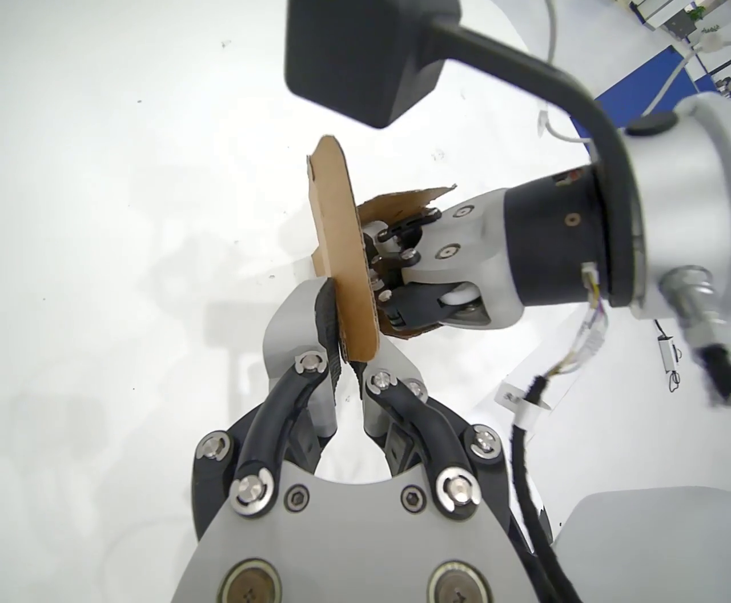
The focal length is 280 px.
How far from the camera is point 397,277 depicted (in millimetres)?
142

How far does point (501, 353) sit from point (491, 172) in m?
0.259

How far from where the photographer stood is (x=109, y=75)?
8.44 inches

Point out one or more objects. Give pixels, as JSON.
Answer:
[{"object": "small white tag", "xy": [517, 397]}, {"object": "black cable", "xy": [515, 451]}, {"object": "brown carton", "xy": [342, 257]}]

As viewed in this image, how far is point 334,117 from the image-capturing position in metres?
0.299

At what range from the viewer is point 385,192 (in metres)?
0.305

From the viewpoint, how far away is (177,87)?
0.777ft

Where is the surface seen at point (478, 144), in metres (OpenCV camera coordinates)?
(0.177, -0.237, 0.386)

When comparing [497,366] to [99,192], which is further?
[497,366]

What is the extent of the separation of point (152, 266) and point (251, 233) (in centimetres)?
8.0

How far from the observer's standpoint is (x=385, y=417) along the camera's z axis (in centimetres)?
8.3

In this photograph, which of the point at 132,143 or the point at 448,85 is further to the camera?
the point at 448,85

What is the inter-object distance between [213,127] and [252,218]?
96 mm

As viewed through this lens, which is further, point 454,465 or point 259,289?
point 259,289

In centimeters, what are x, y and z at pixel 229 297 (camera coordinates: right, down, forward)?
(-10.2, -0.8, 21.9)

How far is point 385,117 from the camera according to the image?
71 mm

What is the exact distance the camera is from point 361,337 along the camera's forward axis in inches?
3.92
